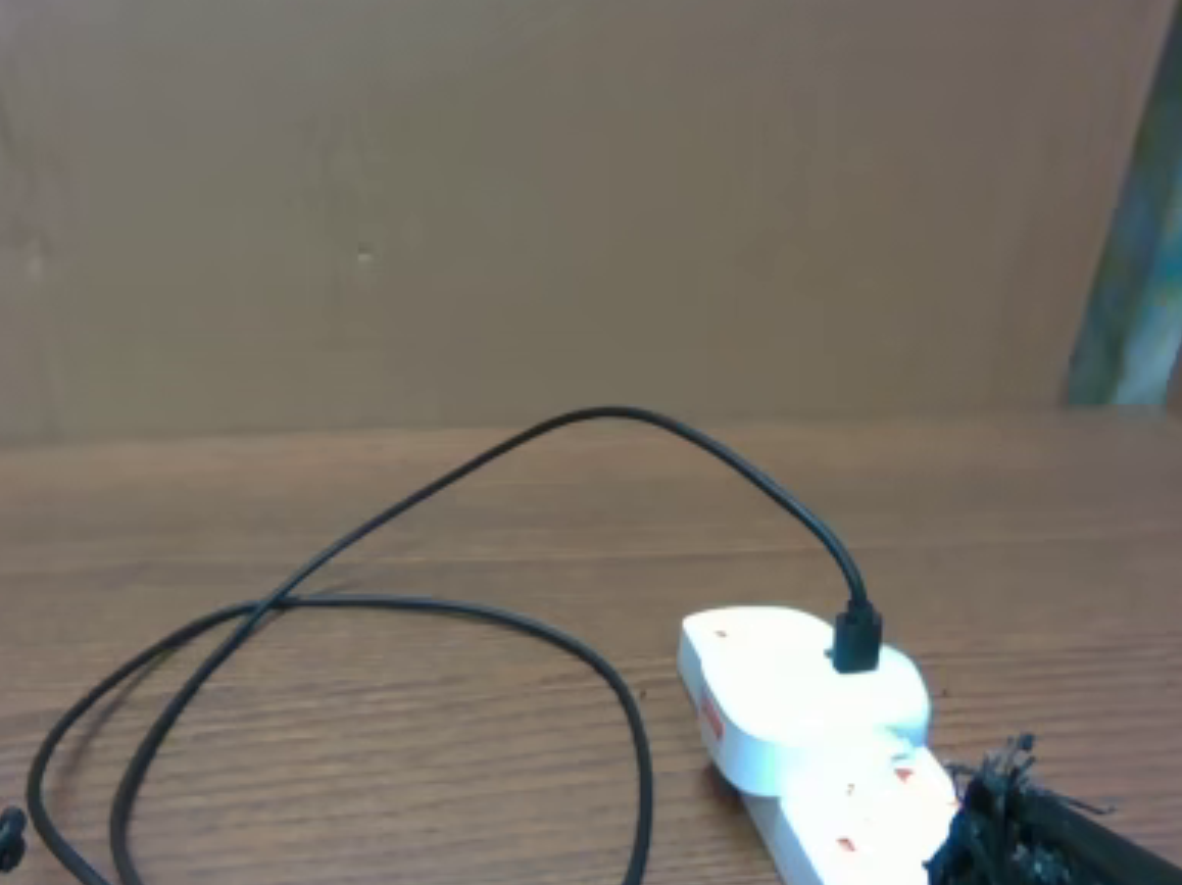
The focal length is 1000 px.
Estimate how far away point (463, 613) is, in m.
0.45
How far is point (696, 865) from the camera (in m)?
0.32
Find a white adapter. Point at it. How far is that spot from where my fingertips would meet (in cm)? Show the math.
Where the fingertips would meet: pixel (470, 825), depth ≈ 9.5 cm
White adapter: pixel (819, 730), depth ≈ 30.6 cm
Forward = object depth − fingertip depth = 30.6 − 9.5 = 21.1 cm
Right of the fingertips ≈ 10.7 cm
Down from the fingertips ≈ 4.8 cm
Distance = √(forward² + right² + down²) = √(21.1² + 10.7² + 4.8²) = 24.1 cm
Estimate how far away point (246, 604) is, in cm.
45.6
